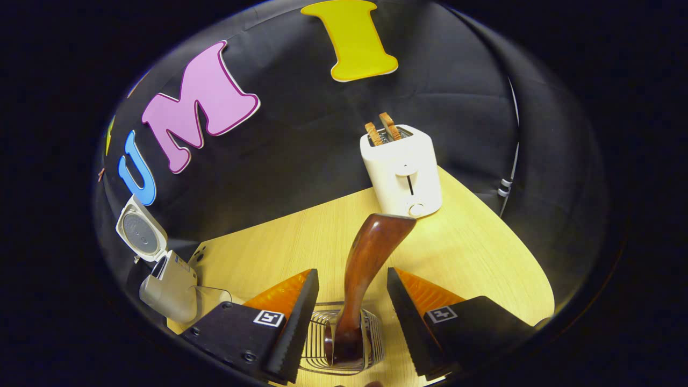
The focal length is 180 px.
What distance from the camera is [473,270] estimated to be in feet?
0.565

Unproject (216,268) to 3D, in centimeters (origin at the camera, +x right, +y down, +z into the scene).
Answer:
(-44.5, 27.5, 41.9)

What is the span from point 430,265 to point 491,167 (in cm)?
39.6

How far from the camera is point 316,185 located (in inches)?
18.31

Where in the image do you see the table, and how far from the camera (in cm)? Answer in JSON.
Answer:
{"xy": [484, 253], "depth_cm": 18.4}

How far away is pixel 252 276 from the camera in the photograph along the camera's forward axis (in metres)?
0.341

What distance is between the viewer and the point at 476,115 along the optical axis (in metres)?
0.289

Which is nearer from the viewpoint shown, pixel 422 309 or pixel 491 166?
pixel 422 309

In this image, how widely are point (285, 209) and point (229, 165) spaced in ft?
0.768

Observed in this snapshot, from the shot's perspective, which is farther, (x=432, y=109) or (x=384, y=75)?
(x=432, y=109)

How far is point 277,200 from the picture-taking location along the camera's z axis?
0.482 metres

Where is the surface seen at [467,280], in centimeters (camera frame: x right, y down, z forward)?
(16.8, 12.8, 16.5)

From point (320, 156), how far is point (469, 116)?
1.325 ft

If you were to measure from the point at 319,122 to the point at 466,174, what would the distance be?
1.395 feet

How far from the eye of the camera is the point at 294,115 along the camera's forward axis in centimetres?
31.3

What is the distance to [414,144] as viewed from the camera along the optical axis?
231 mm

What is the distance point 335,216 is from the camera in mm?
434

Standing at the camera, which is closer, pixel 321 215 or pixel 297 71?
pixel 297 71
